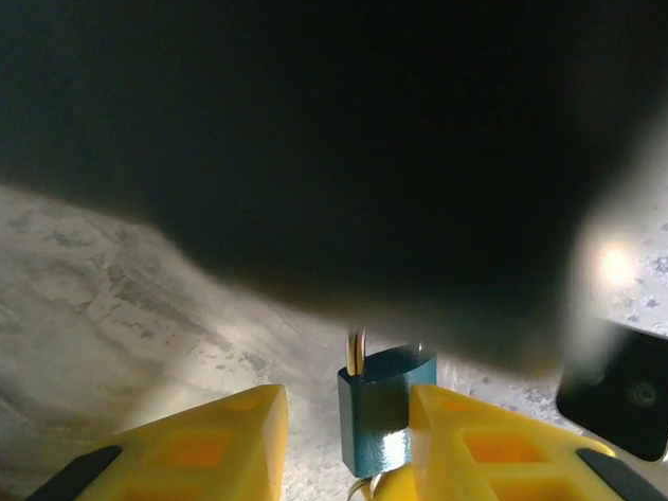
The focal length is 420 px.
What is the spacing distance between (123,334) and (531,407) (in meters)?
0.665

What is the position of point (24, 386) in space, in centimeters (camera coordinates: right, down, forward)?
(-5.2, 2.3, 7.0)

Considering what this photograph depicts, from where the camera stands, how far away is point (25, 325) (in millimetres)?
68

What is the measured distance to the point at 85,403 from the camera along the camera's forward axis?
0.080 m

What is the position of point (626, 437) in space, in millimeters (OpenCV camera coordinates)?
(101, 65, 140)

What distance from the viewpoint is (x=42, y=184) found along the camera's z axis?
0.217 ft

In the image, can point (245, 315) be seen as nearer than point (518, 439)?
No

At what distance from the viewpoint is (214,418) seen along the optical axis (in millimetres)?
73

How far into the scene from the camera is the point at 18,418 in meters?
0.070

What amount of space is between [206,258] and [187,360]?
26 millimetres

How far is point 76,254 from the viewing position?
7.3 centimetres

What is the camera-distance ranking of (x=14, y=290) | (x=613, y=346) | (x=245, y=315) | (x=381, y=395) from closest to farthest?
(x=14, y=290)
(x=381, y=395)
(x=245, y=315)
(x=613, y=346)

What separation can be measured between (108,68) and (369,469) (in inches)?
3.80

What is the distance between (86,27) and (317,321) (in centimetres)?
11.2

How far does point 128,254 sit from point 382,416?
64 millimetres

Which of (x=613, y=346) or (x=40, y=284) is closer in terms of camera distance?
(x=40, y=284)

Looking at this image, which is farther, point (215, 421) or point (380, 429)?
point (380, 429)

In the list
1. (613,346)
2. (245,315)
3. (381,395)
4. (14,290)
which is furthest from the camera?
(613,346)

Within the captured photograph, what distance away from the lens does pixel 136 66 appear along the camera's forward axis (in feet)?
0.245

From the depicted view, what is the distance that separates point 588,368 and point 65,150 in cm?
17.9

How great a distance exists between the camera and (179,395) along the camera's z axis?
0.331ft

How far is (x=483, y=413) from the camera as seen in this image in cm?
7.3

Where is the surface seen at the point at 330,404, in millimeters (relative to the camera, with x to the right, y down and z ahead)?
(-1, 66, 179)
